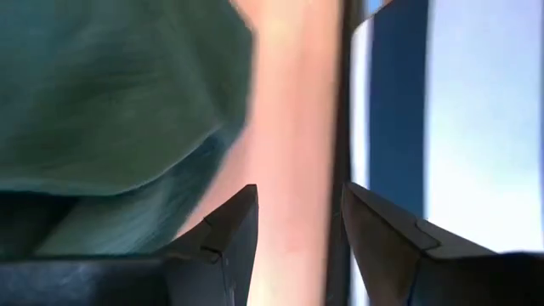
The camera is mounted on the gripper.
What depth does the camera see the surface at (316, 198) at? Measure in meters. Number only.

0.284

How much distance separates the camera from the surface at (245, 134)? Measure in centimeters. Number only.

23.9

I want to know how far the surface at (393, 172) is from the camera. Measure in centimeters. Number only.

24.2

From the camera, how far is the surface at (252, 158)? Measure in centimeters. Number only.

24.2

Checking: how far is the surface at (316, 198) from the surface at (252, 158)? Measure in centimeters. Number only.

8.6

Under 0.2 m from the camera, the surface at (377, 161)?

No

